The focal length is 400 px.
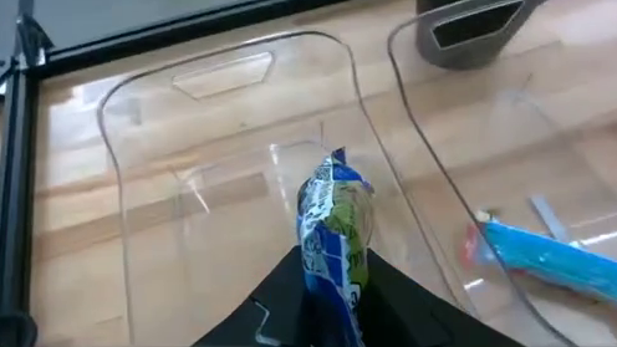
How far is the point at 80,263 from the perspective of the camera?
1.034 feet

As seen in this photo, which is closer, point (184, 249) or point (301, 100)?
point (184, 249)

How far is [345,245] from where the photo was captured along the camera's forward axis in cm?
7.6

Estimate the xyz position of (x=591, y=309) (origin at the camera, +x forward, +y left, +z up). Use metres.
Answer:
(0.279, -0.196, -0.094)

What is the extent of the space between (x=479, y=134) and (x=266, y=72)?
0.207 metres

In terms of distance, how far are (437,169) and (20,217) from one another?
352mm

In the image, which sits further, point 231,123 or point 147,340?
point 231,123

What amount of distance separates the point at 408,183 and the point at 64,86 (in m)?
0.359

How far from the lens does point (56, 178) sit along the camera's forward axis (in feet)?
1.170

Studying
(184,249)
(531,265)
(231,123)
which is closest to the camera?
(531,265)

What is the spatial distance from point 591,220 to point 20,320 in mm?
435

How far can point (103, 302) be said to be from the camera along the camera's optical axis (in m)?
0.298

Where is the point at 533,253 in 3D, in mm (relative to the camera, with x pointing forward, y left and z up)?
(270, -150, -53)

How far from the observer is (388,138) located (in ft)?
1.172

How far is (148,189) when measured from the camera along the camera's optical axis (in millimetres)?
345

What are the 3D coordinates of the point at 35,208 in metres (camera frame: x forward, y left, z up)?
(0.342, 0.241, -0.031)

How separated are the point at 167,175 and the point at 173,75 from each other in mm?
119

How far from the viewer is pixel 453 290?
290mm

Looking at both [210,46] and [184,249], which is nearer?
[184,249]

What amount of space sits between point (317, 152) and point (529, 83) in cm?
20.6

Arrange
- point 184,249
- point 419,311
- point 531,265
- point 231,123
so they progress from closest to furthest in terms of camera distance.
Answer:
point 419,311 < point 531,265 < point 184,249 < point 231,123

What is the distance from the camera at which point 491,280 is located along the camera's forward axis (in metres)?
0.292

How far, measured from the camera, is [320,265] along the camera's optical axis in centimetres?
7.6
